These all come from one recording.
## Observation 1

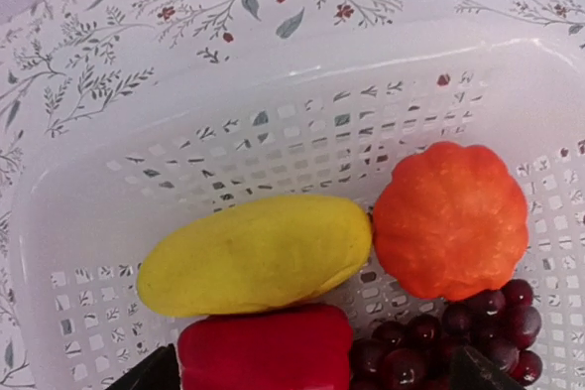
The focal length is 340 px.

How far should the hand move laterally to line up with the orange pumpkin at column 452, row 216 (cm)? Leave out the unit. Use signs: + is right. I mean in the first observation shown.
+5.8
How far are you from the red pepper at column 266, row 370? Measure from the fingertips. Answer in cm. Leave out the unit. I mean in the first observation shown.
4.2
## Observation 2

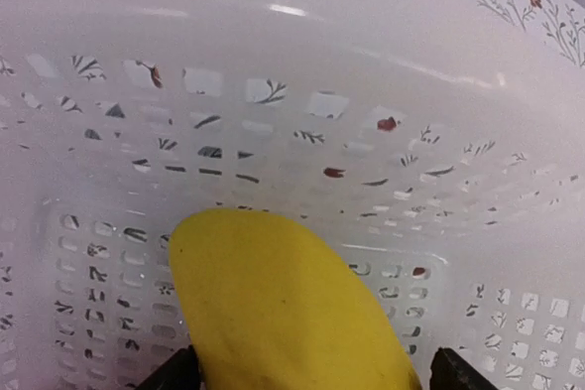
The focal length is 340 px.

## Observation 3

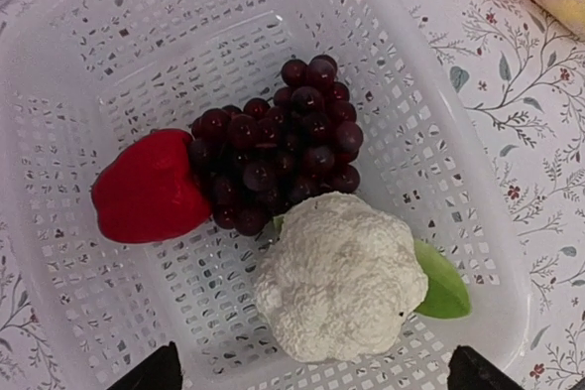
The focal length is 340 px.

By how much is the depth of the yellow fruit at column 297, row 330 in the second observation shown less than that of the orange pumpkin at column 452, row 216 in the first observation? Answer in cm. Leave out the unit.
4.6
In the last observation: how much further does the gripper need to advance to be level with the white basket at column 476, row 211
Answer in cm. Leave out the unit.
8.7
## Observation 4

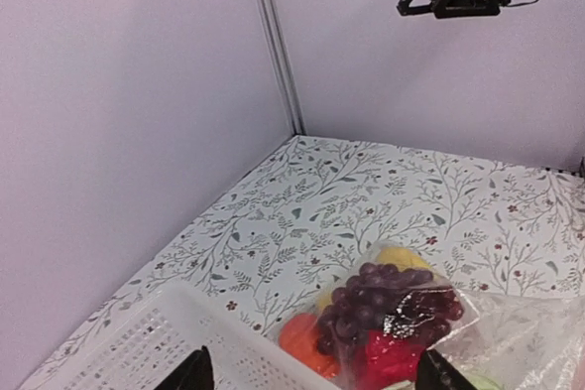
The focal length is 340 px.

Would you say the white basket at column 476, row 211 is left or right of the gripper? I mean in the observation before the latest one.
right
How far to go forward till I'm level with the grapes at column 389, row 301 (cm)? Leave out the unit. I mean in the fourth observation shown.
17.8
